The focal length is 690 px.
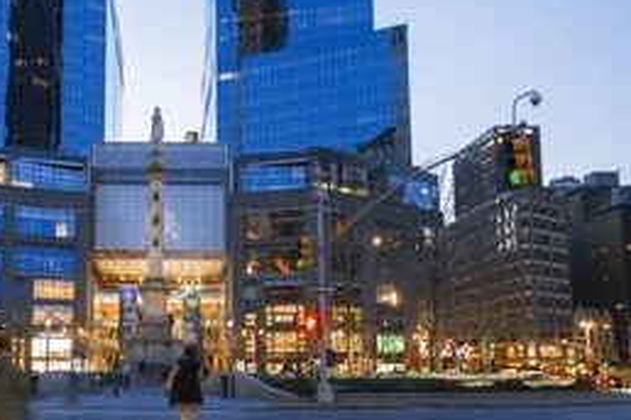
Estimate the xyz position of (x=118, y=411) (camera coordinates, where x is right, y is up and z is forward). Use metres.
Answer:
(-6.95, -7.17, 23.26)

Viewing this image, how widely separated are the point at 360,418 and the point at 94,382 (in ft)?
97.0

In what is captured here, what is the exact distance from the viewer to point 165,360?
5432 cm

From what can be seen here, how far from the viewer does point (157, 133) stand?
65.2 m

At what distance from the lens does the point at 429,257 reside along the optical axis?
4577cm

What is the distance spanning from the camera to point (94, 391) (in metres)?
40.4

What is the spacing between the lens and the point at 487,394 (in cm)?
2901

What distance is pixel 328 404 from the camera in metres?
25.1

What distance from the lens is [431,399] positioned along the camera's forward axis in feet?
89.2

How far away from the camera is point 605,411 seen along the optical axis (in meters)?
27.2

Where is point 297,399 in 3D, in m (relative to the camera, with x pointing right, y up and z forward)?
(-0.76, -7.59, 27.42)

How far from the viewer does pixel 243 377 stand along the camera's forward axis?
117 ft

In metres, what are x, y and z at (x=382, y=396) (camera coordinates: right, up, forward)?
(2.50, -7.31, 27.27)
